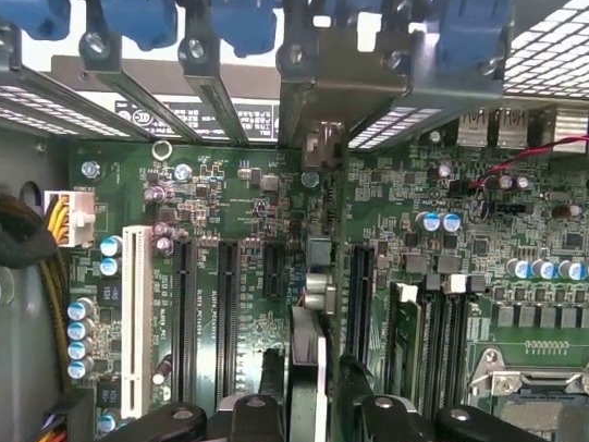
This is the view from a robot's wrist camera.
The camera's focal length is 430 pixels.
- Check if the surface at (x=397, y=33) is closer to camera than the surface at (x=237, y=139).
- Yes
- How far are the green motherboard near (x=218, y=188) and the silver CPU socket near (x=549, y=379) from each other? Answer in a sentence.
- The direct distance between the green motherboard near (x=218, y=188) and the silver CPU socket near (x=549, y=379) works out to 7.3 inches.
- Find the distance between the silver CPU socket near (x=549, y=379) and the camera. Answer in a sentence.
- The silver CPU socket near (x=549, y=379) appears at a camera distance of 8.2 inches.
- Depth of the surface at (x=478, y=304) minus depth of the surface at (x=560, y=123)? Answer in a sentence.
- From the camera, the surface at (x=478, y=304) is more distant than the surface at (x=560, y=123) by 1.2 inches.
- Calculate the distance from the surface at (x=478, y=304) to the surface at (x=560, y=123). Answer in a sentence.
- In the real scene, the surface at (x=478, y=304) and the surface at (x=560, y=123) are separated by 3.5 inches, point to point.
- Is the surface at (x=431, y=143) nearer than 4 inches to the camera or not?
- No
